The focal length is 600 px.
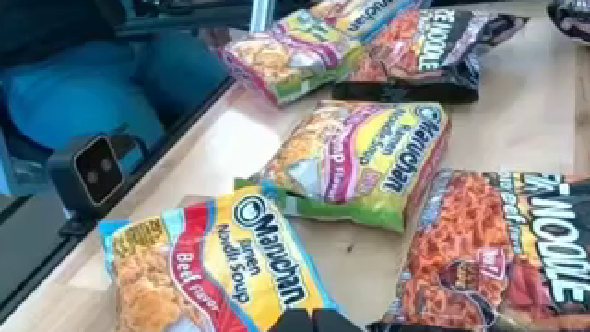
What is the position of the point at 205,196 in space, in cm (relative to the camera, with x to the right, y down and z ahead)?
(-6.8, 2.3, 44.6)

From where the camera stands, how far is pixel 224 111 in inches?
22.58

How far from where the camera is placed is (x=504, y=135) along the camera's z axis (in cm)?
44.6

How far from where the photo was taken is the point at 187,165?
0.496m

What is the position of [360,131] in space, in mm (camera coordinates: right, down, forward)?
(43, -22, 409)

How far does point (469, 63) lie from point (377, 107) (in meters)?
0.104

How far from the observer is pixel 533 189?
294 millimetres

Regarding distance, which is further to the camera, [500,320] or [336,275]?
[336,275]

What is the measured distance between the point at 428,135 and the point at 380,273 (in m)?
0.114

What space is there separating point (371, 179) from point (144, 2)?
1.908 feet

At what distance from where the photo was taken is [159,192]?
1.524 feet

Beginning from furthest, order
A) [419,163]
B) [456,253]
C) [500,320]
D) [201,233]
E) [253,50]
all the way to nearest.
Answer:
[253,50] → [419,163] → [201,233] → [456,253] → [500,320]

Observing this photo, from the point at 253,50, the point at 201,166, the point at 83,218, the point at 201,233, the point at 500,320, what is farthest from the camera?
the point at 253,50

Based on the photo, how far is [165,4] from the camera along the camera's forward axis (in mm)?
857

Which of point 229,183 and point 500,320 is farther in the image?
point 229,183

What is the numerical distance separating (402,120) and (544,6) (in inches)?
12.75

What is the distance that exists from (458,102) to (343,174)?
15.9cm

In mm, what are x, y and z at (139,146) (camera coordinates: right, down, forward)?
(-131, -16, 500)

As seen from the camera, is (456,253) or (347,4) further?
(347,4)

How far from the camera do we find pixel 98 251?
40.4 centimetres

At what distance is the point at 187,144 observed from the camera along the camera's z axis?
527 millimetres

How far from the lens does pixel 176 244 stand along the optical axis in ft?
1.078

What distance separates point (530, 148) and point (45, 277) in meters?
0.343
